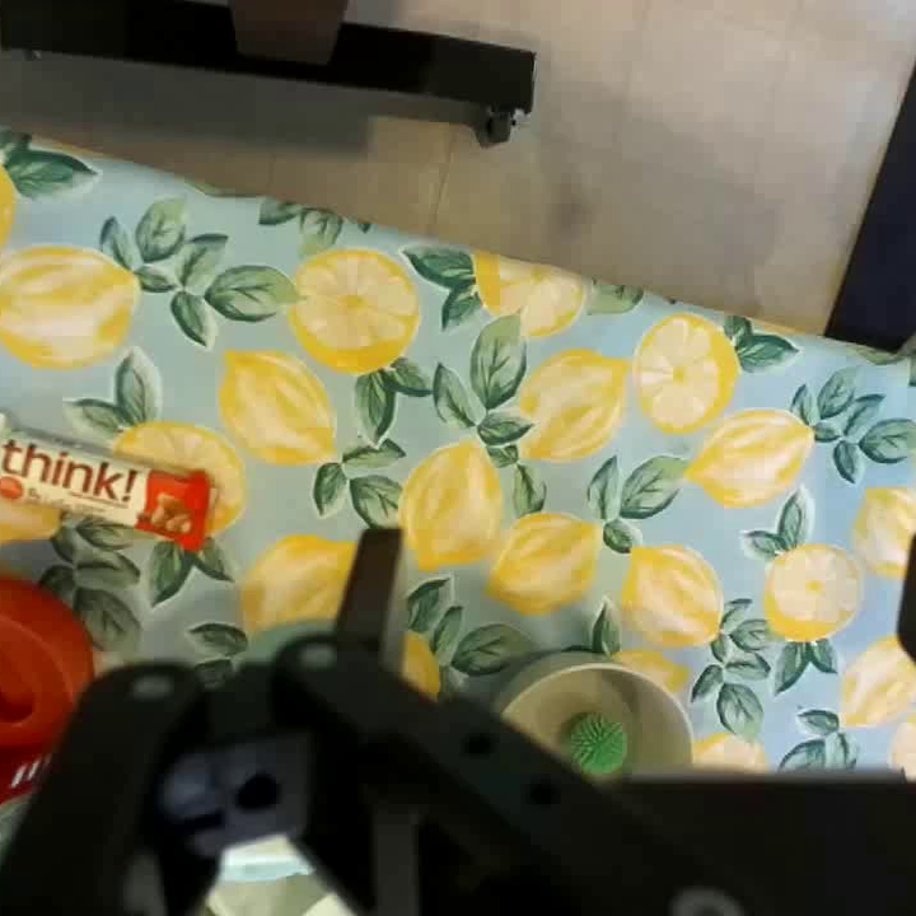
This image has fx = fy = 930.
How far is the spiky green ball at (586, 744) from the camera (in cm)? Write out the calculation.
Actual size ≈ 4.4 cm
Edges: (562, 744), (627, 744)
Size in the image = 627 - 562 = 65 px
Distance from the camera = focal length · actual size / size in the image = 930 · 4.4 / 65 = 63.0 cm
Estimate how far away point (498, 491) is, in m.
0.607
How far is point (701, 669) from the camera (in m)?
0.668
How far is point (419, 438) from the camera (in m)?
0.588
